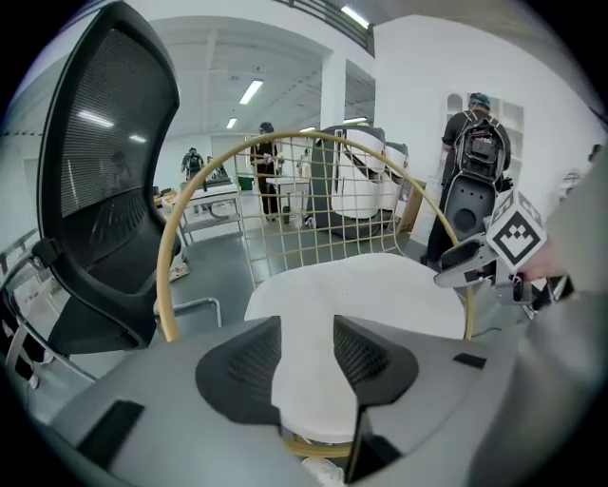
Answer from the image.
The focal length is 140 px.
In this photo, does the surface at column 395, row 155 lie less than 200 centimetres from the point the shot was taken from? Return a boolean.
true
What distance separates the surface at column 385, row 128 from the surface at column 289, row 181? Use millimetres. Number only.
1717
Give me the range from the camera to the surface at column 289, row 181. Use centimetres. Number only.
186.5
